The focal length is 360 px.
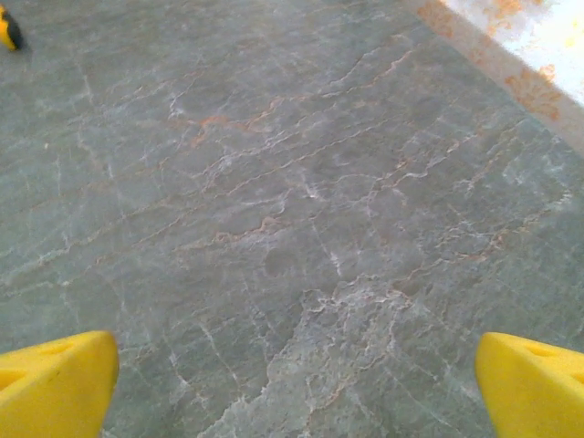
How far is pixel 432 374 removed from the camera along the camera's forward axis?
0.134m

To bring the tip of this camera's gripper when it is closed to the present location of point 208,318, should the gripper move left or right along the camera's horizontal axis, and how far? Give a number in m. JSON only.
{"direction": "left", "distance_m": 0.035}

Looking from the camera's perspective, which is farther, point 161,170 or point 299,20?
point 299,20

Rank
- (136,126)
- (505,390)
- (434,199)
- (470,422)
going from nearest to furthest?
(505,390), (470,422), (434,199), (136,126)

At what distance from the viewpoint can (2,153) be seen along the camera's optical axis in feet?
0.621

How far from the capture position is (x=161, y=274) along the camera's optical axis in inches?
6.02

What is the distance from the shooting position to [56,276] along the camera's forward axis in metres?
0.149

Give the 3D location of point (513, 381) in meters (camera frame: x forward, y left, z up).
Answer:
(0.079, -0.049, -0.037)

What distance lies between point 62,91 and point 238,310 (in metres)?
0.187

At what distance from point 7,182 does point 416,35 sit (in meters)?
0.302

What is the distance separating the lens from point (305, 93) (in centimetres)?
23.6

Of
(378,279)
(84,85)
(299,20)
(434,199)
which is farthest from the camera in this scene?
(299,20)

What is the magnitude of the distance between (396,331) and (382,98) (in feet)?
0.519

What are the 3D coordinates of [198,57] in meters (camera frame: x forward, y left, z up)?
(0.256, 0.070, 0.115)

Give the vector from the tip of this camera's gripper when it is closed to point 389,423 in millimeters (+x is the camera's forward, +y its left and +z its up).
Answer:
(30, -32, -38)

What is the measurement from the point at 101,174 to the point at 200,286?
8.6 centimetres

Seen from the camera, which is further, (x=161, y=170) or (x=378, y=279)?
(x=161, y=170)

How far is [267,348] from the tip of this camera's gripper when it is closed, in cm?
4.8

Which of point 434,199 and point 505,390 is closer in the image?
point 505,390

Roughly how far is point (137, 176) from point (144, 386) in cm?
10.4

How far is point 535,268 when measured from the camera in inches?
6.50

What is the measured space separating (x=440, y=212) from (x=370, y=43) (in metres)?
0.168

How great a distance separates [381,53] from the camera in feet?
0.894

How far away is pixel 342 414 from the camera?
125 millimetres

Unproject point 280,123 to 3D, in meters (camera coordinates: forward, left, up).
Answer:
(0.216, 0.009, 0.056)

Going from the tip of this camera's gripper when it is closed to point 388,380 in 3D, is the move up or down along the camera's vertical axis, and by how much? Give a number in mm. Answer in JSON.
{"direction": "down", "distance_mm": 26}

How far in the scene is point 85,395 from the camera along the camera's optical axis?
8.1 cm
